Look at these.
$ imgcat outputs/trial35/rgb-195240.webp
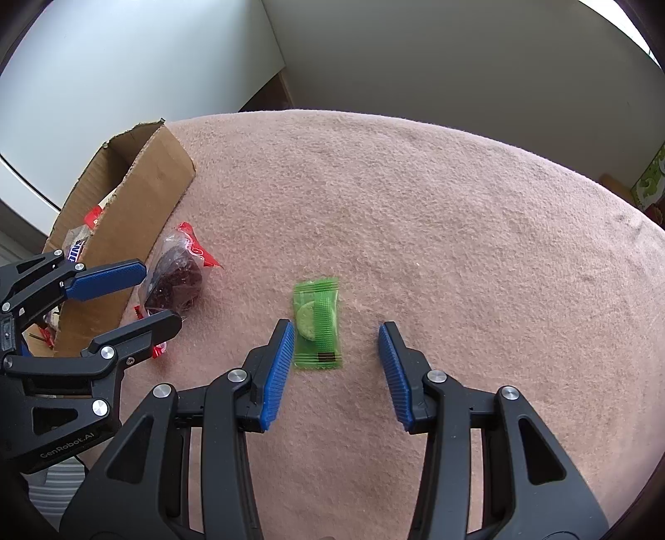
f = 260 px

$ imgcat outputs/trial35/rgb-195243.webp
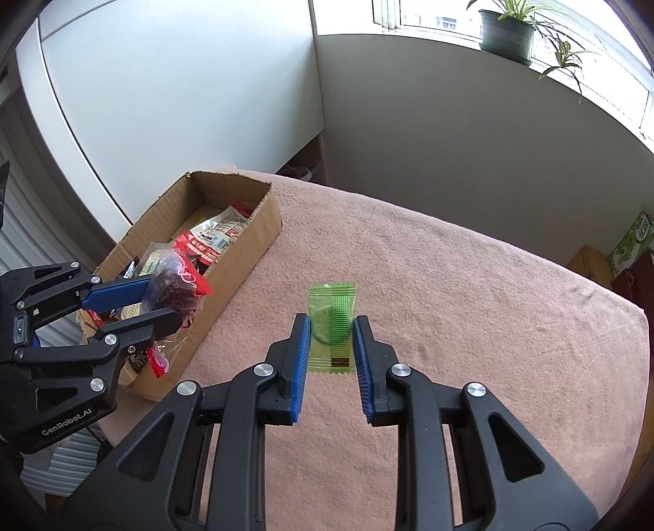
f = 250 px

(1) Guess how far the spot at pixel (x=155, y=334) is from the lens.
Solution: 10.8 centimetres
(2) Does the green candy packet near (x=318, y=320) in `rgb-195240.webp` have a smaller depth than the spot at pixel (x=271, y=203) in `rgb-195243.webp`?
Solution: yes
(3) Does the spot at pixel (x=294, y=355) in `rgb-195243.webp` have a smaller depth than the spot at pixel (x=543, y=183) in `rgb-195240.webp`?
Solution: yes
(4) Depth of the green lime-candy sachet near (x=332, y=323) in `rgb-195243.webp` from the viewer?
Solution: 11.9 centimetres
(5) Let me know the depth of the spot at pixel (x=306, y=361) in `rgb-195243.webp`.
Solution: 9.7 centimetres
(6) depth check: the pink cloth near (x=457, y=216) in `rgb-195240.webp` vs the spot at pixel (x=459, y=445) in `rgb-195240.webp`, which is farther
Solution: the pink cloth near (x=457, y=216) in `rgb-195240.webp`
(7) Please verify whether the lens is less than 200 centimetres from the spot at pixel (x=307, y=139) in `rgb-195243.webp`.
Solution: yes
